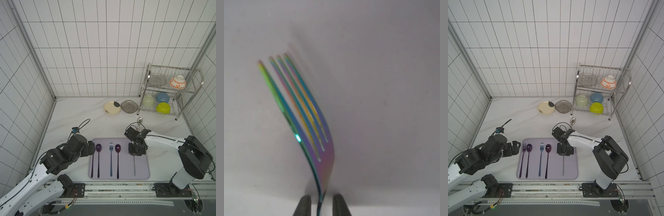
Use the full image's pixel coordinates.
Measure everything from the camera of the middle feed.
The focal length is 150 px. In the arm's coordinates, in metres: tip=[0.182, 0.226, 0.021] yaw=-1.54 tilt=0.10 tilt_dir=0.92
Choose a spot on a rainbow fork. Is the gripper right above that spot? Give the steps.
Rainbow fork: at (301, 115)
Where the gripper would land: (324, 202)
Gap right in the picture ≈ -0.010 m
Gap up in the picture ≈ 0.059 m
Picture right, in the arm's axes = (cos(yaw), sin(yaw)) = (cos(-1.54), sin(-1.54)) = (0.031, -1.000)
Picture up, in the arm's axes = (-sin(yaw), cos(yaw)) = (1.000, 0.031)
Move = gap right * picture right + gap up * picture up = -0.010 * (0.031, -1.000) + 0.059 * (1.000, 0.031) = (0.059, 0.012) m
New position = tip + move = (0.182, 0.226) + (0.059, 0.012) = (0.241, 0.238) m
Length of the move = sqrt(0.059^2 + 0.012^2) = 0.060 m
Lined up (within 0.02 m)? 0.060 >= 0.02, so no
